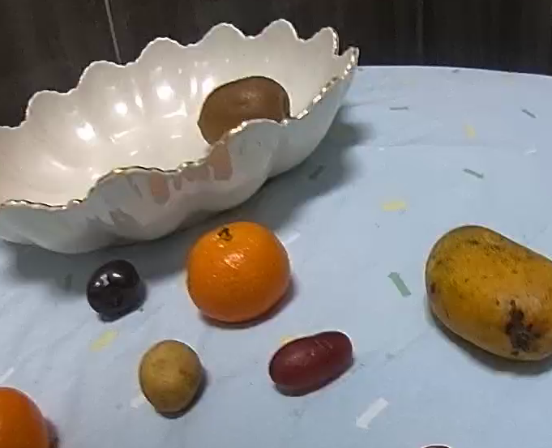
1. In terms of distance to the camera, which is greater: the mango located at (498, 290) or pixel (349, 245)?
Looks like pixel (349, 245).
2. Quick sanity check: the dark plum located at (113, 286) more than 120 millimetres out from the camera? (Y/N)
Y
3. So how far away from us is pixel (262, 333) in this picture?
The depth is 213 millimetres.
